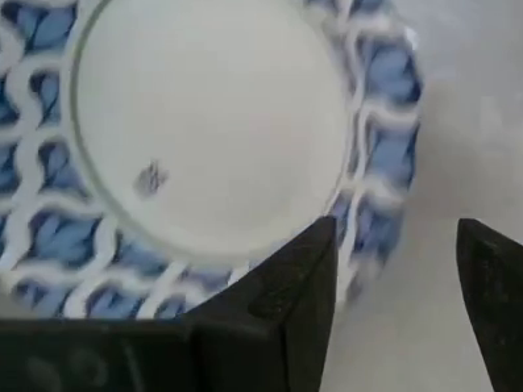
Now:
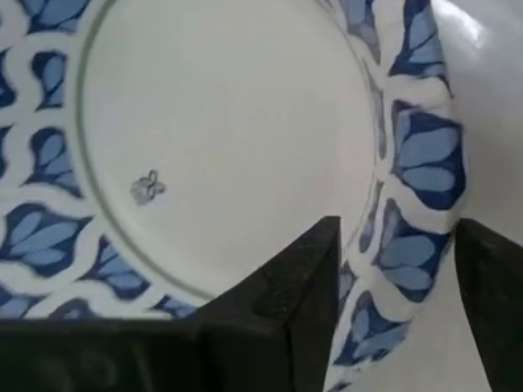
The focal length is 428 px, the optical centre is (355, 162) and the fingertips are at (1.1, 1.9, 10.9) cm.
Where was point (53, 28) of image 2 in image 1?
[45, 49]
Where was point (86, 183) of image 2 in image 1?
[92, 185]
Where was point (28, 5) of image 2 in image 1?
[22, 31]
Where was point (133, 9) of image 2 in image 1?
[117, 24]
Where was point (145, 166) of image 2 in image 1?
[146, 159]
